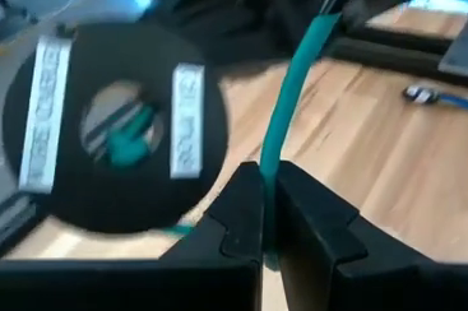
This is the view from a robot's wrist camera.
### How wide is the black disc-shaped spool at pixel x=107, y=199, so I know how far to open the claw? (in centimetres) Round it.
Approx. 5 cm

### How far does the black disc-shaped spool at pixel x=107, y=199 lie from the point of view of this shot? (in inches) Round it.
Approx. 5 in

